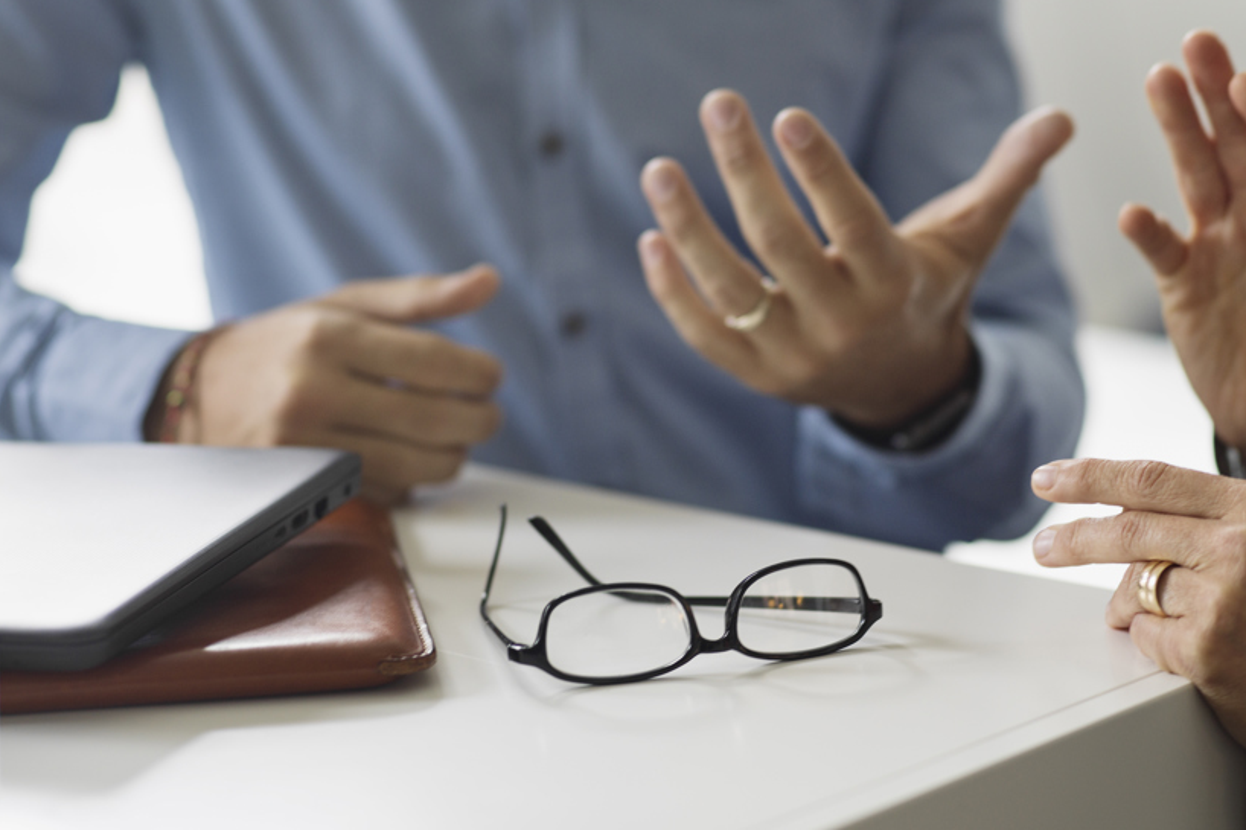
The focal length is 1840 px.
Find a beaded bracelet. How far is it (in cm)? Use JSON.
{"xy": [183, 384], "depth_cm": 88.8}
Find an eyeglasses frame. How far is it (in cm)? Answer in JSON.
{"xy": [674, 596], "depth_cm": 64.9}
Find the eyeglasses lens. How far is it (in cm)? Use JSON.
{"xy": [616, 634], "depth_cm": 65.5}
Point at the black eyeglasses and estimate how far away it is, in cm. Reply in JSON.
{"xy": [672, 629], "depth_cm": 66.0}
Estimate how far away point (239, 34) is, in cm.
108.2
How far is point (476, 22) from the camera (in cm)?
106.4
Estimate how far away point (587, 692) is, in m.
0.605
